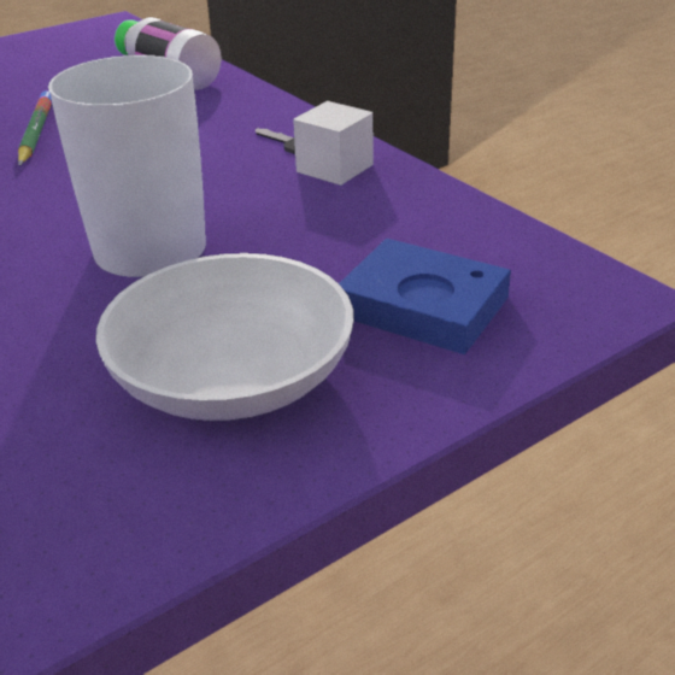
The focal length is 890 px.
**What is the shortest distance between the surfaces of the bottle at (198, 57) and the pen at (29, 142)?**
3.0 inches.

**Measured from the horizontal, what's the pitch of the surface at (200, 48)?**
90°.

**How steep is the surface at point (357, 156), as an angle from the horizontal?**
90°.

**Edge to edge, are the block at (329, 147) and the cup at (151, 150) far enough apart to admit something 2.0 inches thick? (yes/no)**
Yes.

